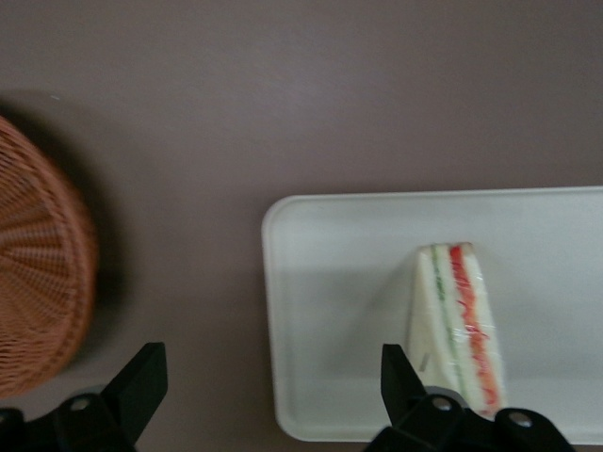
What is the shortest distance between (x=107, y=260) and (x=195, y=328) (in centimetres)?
11.0

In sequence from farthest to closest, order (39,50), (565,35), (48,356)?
(48,356) → (39,50) → (565,35)

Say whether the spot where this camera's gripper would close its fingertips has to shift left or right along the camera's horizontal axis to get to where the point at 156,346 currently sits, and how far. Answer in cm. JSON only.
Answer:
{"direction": "left", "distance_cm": 4.4}

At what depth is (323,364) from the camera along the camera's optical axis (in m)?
0.375

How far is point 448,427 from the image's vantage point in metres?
0.093

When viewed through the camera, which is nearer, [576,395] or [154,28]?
[154,28]

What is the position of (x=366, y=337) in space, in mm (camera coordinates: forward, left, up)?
(364, -62, -107)

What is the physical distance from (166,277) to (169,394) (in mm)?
138

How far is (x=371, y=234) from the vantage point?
1.106ft

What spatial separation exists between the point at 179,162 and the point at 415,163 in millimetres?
212

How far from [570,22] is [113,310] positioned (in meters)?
0.482

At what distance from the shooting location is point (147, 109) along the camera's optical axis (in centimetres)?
32.4

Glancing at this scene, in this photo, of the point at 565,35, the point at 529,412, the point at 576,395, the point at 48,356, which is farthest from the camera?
the point at 576,395

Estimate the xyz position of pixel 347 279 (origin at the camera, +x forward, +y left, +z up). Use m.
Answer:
(0.350, -0.041, -0.046)

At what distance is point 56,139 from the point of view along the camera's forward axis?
0.334 metres

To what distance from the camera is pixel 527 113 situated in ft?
0.997

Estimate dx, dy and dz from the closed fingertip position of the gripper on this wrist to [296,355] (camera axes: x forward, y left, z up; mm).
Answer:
(210, -4, -75)

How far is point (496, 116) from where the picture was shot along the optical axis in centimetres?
30.6

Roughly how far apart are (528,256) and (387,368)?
0.265 m

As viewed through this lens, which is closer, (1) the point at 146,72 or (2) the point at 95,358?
(1) the point at 146,72

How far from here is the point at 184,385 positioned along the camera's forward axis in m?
0.395

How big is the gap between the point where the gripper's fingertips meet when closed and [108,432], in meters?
0.084

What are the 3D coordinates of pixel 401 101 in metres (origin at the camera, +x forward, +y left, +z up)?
(0.308, -0.083, 0.110)

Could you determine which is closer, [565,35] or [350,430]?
[565,35]

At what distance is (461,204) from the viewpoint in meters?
0.325

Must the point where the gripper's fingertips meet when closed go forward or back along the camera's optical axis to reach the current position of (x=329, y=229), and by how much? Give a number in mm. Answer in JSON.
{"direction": "forward", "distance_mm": 175}

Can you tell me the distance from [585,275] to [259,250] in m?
0.302
